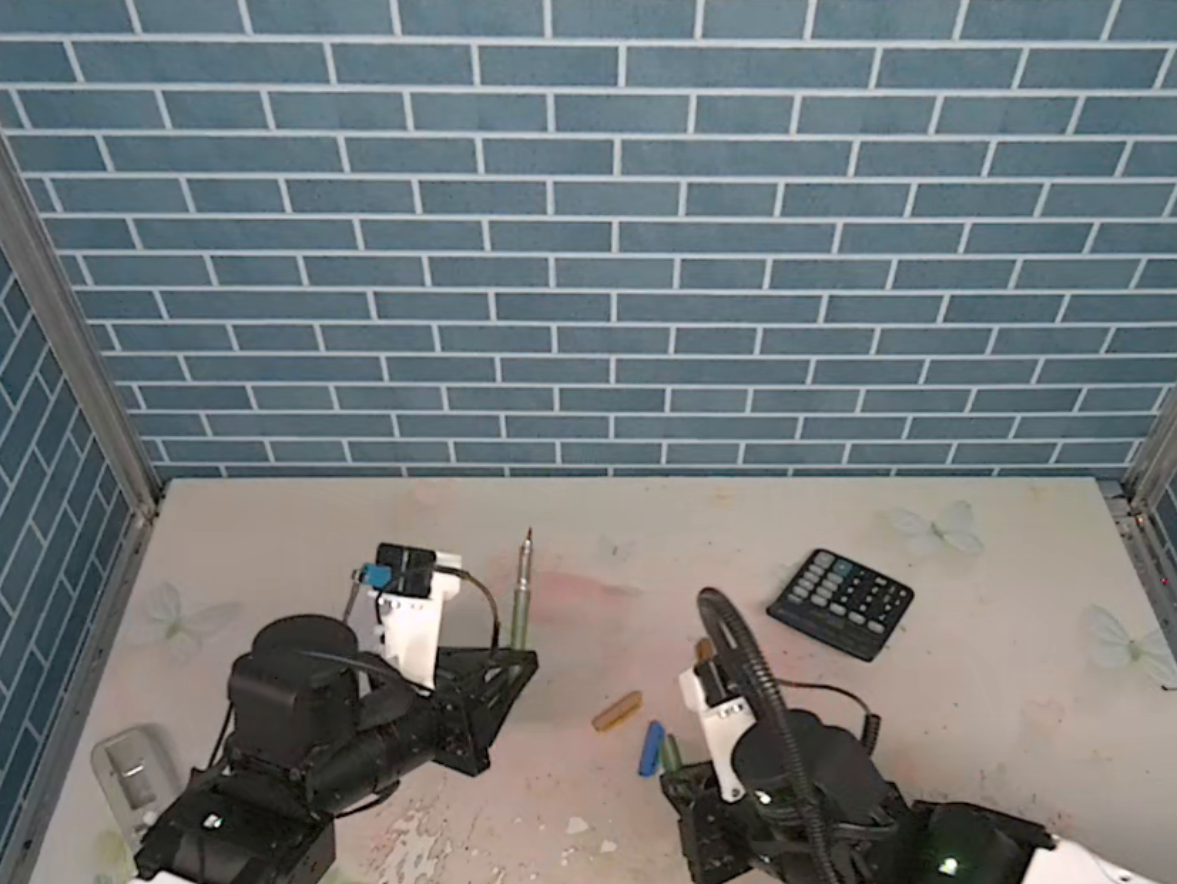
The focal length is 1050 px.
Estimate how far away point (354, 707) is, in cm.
59.6
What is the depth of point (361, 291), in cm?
106.3
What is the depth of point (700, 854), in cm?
67.0
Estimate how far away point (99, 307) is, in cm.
107.8
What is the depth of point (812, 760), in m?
0.56
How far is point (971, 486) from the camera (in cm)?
124.8
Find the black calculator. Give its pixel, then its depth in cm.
(851, 606), 109.9 cm
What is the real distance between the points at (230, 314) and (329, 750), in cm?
66.9
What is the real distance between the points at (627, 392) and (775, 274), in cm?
21.5
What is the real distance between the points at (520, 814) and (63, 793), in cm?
43.5
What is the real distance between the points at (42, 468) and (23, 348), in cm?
11.9
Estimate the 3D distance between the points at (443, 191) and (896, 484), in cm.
61.7
